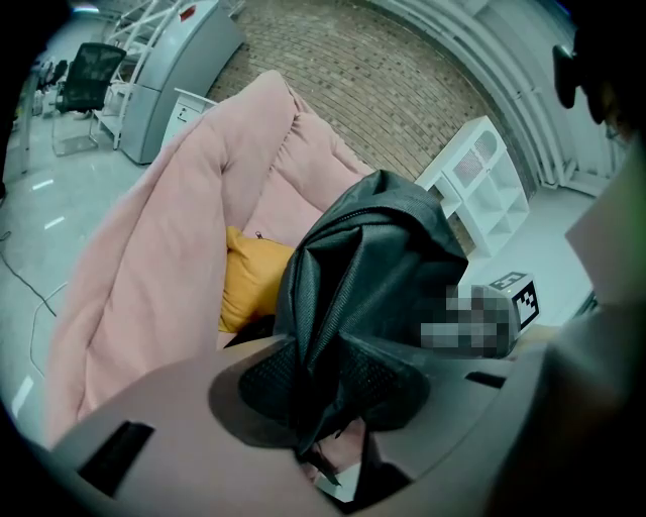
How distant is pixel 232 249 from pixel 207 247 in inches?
2.40

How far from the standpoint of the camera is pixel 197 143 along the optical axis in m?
0.136

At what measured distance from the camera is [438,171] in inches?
30.83

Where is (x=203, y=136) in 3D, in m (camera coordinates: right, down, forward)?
(-0.158, -0.165, 0.140)

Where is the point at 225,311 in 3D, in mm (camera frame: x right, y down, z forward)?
(-150, 82, 209)

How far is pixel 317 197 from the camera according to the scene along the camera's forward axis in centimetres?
38.8

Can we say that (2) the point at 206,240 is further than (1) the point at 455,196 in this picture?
No

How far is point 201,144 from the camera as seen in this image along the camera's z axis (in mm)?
140

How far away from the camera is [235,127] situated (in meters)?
0.174

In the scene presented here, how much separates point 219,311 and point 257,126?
314 millimetres

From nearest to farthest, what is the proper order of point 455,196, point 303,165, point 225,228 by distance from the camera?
point 225,228 → point 303,165 → point 455,196

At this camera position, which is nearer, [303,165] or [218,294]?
[218,294]

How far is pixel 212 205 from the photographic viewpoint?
0.556ft

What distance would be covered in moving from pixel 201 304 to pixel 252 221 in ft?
0.661

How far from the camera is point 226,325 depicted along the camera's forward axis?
213 mm

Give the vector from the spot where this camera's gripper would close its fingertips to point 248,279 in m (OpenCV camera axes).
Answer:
(-0.118, -0.023, 0.108)

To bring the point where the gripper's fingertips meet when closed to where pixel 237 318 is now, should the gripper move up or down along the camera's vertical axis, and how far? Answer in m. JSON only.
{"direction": "down", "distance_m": 0.040}

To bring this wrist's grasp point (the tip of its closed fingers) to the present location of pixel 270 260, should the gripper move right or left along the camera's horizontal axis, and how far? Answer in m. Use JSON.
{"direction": "left", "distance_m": 0.088}

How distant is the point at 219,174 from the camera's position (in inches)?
7.02

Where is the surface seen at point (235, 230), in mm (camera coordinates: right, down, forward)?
(-140, -47, 229)

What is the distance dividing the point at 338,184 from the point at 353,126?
1032 mm

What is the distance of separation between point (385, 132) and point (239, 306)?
143.1 centimetres

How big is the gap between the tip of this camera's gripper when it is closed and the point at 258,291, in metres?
0.151

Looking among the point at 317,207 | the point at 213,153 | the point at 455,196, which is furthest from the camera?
the point at 455,196

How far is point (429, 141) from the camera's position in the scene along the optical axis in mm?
898

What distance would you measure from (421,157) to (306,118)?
119.2 cm

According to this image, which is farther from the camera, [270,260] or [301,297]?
[270,260]
